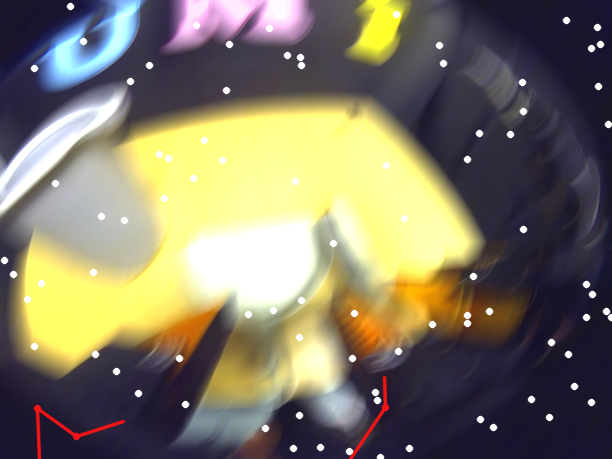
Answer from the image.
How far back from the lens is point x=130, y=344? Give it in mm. 61 mm
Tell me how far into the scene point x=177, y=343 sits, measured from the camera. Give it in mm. 80 mm
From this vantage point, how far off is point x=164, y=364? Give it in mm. 56 mm
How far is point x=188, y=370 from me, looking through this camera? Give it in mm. 67 mm
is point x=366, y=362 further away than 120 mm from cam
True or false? false
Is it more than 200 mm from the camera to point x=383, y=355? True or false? false
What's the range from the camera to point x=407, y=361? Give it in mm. 68 mm
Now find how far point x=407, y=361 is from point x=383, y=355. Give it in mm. 12 mm
